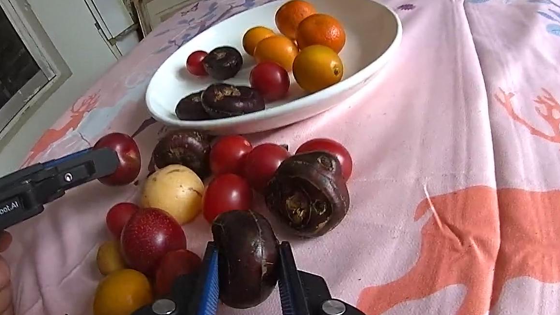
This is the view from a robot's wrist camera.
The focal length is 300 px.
Is the big chestnut too wide to be grasped by fingers that can open only to 2.5 centimetres? (yes/no)

yes

quick one: does the big chestnut move right or left to get to the yellow fruit at pixel [172, 194]?

left

